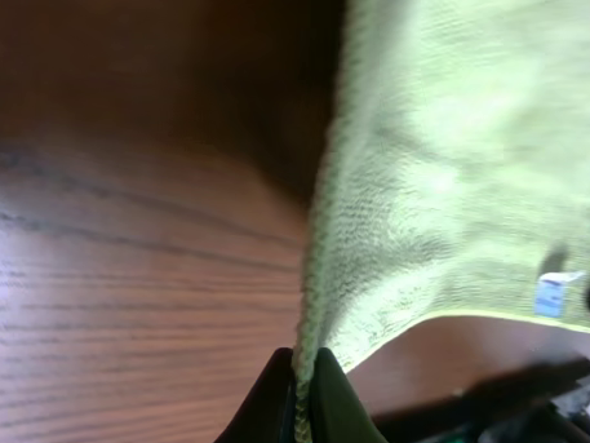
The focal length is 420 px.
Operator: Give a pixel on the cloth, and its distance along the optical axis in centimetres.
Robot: (466, 155), 17.7 cm
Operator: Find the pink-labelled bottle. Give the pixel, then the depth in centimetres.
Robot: There isn't a pink-labelled bottle in this view.
